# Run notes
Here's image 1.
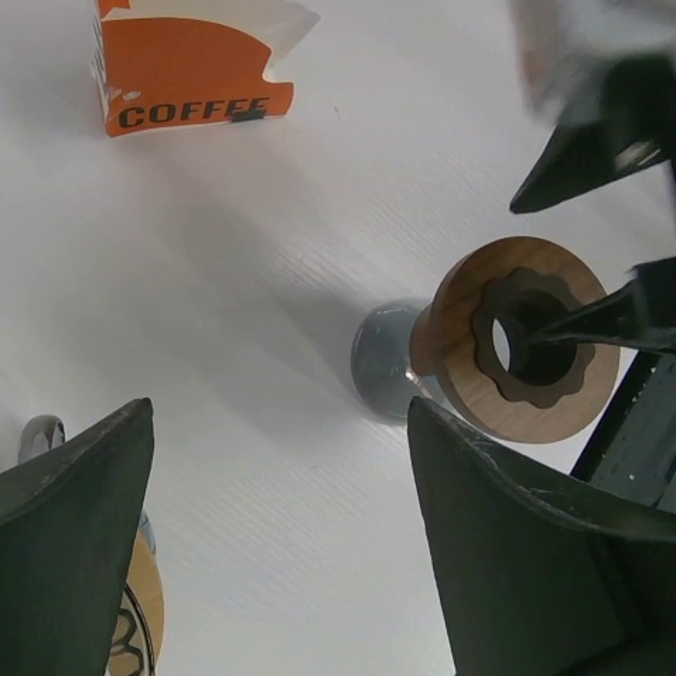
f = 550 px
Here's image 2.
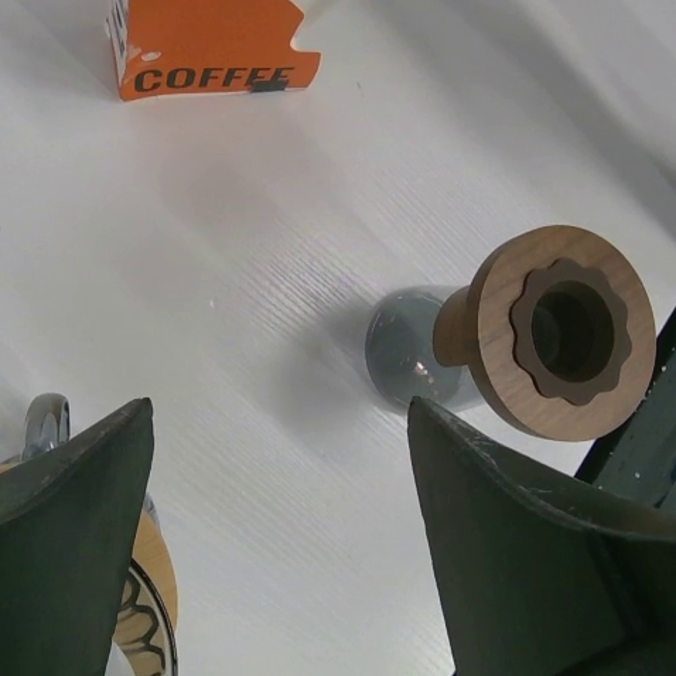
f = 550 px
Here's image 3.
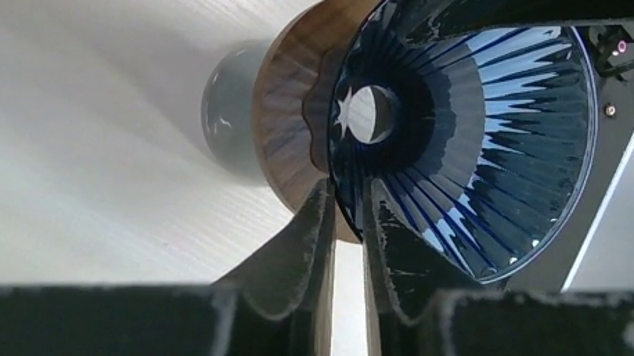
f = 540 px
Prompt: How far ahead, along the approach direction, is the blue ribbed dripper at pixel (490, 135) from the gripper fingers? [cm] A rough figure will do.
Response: 4 centimeters.

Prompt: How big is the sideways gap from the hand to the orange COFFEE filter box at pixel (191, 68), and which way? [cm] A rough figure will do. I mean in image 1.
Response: Left: 5 centimeters.

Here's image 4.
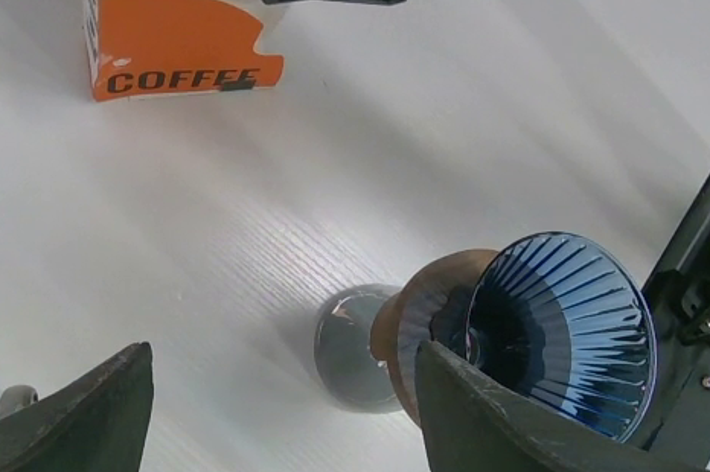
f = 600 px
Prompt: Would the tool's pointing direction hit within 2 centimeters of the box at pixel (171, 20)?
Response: No.

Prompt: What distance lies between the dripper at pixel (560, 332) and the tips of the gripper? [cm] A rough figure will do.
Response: 19 centimeters.

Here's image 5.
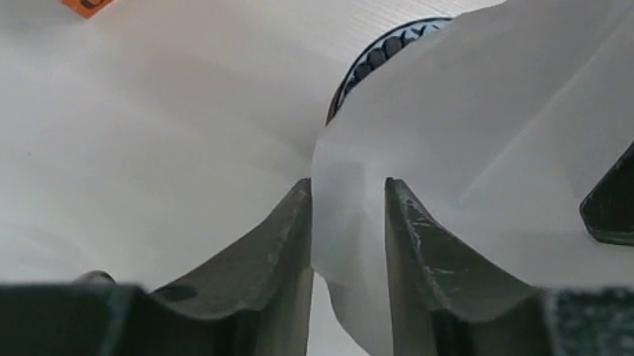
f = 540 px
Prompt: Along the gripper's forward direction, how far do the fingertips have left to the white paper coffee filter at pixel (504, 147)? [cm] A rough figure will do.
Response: 3 centimeters.

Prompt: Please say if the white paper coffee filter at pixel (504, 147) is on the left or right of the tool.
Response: Right.

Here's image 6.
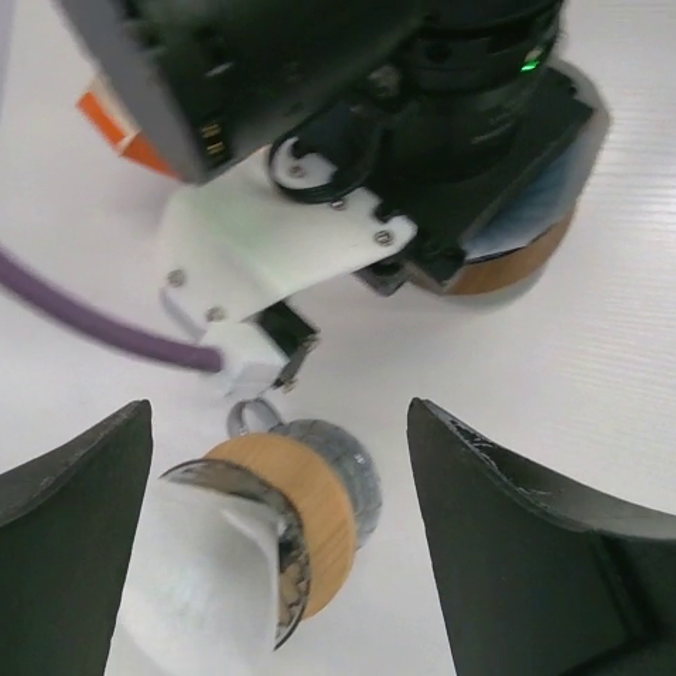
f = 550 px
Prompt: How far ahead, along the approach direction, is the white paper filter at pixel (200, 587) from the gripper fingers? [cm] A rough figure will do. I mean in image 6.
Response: 1 centimeter.

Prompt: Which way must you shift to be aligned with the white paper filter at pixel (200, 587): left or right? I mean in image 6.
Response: Left.

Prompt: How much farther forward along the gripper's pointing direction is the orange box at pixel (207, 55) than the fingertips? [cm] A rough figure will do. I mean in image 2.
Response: 24 centimeters.

